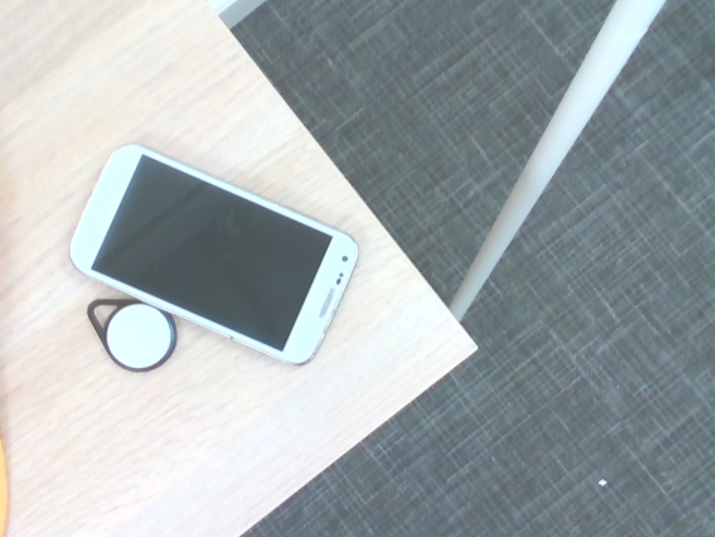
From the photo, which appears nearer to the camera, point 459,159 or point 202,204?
point 202,204

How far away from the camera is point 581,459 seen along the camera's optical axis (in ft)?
4.030

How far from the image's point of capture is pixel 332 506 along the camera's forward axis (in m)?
1.220

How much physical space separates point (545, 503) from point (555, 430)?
0.099 metres

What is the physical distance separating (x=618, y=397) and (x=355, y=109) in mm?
539

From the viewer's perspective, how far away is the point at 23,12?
0.499 metres

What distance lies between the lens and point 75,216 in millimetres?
493

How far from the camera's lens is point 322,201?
19.54 inches

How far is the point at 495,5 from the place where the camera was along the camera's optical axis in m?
1.298

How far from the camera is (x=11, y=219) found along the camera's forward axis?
19.38 inches

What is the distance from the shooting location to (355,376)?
0.488 metres

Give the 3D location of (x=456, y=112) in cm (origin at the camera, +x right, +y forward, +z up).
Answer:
(14.1, 128.9, 22.1)

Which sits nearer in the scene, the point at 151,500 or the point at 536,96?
the point at 151,500

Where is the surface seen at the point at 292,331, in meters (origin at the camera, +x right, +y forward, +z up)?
(-0.035, 0.482, -0.034)

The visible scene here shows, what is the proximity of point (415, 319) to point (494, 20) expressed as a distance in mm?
906

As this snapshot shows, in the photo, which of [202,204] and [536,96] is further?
[536,96]

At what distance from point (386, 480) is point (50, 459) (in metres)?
0.788

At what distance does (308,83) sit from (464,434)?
0.538 m

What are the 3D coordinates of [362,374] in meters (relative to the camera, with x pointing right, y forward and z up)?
(0.003, 0.488, -0.057)

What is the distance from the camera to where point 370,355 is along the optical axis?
48.9cm

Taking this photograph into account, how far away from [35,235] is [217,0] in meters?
0.819
